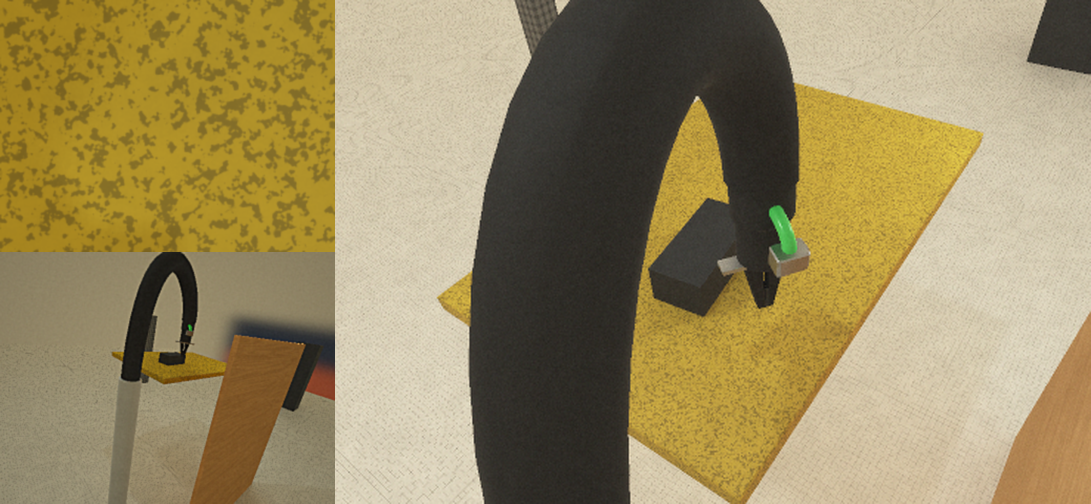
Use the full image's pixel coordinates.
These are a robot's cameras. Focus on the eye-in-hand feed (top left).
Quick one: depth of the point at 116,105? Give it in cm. It's roughly 19.5 centimetres from the lens.
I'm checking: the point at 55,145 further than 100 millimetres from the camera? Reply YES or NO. YES
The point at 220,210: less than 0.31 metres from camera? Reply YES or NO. YES
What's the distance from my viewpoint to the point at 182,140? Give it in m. Close to 0.198 metres.
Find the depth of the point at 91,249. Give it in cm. Approximately 19.7 centimetres.
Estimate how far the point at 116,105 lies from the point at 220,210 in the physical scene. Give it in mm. The distance is about 41 millimetres.
